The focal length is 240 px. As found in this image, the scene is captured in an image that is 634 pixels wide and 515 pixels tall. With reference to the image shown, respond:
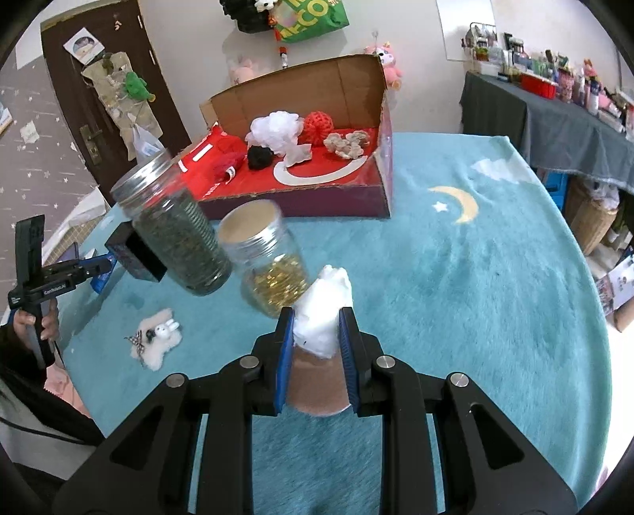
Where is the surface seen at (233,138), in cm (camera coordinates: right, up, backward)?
(-17.7, 25.0, -47.0)

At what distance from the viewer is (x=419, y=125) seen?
3.598ft

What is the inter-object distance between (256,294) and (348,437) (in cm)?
11.0

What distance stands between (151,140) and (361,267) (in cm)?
154.6

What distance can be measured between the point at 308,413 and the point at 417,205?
206mm

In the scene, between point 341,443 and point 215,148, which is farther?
point 215,148

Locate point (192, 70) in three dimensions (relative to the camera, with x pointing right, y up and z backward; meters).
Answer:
(-0.808, 1.203, -1.128)

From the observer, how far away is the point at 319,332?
0.360 ft

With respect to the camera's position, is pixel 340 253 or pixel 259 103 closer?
pixel 340 253

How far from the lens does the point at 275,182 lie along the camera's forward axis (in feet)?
1.056

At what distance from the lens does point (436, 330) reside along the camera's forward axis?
0.138m

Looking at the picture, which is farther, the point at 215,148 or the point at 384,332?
the point at 215,148

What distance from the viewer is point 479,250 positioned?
170mm

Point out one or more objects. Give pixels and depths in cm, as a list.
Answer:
- tall dark-filled jar (174, 233): 16.7 cm
- red floor (316, 170): 31.7 cm
- checked bow (137, 340): 17.2 cm

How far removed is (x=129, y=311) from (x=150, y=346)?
95mm

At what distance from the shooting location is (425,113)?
103.5 centimetres

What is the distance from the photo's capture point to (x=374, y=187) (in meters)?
0.193

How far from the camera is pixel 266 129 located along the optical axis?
0.351 metres
